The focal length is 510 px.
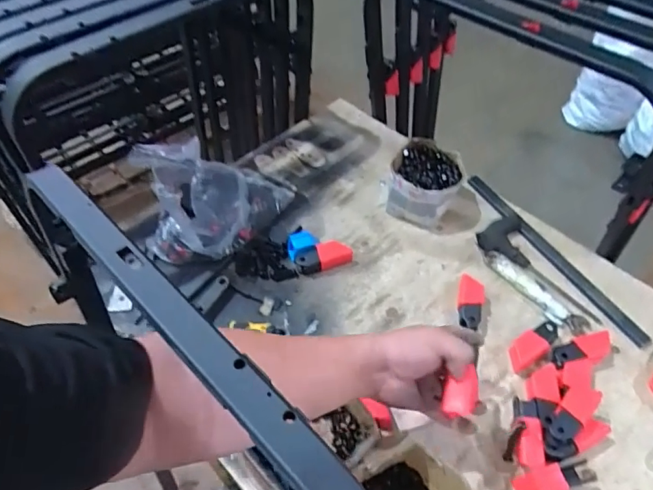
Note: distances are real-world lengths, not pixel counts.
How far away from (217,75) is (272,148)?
1004 millimetres

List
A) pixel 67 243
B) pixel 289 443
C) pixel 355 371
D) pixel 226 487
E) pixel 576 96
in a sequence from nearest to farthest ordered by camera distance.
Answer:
pixel 289 443, pixel 355 371, pixel 67 243, pixel 226 487, pixel 576 96

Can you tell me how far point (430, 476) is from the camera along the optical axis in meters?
0.564

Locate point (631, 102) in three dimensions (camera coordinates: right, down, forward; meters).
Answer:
(1.268, -0.592, 2.125)

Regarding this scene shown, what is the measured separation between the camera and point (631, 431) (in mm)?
628

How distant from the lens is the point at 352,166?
91.9 centimetres

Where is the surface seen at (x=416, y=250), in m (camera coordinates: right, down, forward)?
(0.141, 0.008, 0.799)

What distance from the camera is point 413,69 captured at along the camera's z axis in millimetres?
993

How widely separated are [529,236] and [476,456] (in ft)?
1.199

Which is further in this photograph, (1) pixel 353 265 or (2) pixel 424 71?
(2) pixel 424 71

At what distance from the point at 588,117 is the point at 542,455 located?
2.059 m

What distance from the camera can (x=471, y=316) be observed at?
27.38 inches

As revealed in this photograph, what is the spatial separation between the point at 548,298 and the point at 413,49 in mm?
514

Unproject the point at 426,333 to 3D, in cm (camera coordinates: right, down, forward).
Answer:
(10.0, 8.8, 50.4)

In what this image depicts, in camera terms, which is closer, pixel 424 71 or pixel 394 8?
pixel 394 8

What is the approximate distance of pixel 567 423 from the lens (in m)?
0.588

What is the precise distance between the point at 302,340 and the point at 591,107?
2199 mm

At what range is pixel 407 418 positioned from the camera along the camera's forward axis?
0.629 metres

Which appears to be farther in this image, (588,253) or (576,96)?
(576,96)

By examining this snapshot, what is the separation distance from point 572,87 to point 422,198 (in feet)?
6.084

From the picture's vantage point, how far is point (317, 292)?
75.3 centimetres

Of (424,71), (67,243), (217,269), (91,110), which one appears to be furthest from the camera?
(91,110)

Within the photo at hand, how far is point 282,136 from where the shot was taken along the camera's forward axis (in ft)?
3.169
